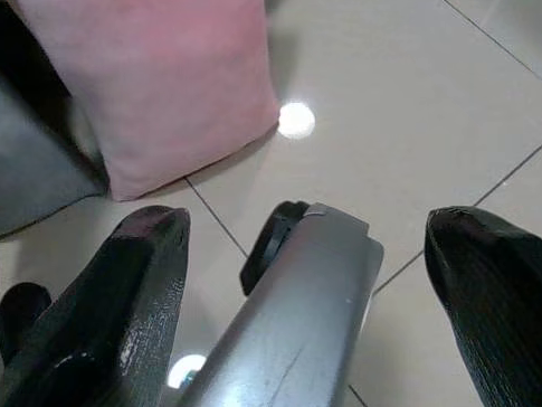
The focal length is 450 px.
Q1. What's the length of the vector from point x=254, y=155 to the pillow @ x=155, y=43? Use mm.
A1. The segment joining point x=254, y=155 and the pillow @ x=155, y=43 has a length of 264 mm.

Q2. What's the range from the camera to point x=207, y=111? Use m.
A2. The distance from the camera to point x=207, y=111 is 0.539 m.

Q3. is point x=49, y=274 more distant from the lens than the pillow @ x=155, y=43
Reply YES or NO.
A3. YES

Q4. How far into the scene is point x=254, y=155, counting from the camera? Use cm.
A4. Point x=254, y=155 sits 66.8 cm from the camera.

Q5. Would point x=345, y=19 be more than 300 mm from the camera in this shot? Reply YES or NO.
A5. YES

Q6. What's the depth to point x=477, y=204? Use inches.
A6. In camera coordinates, point x=477, y=204 has a depth of 26.1 in.

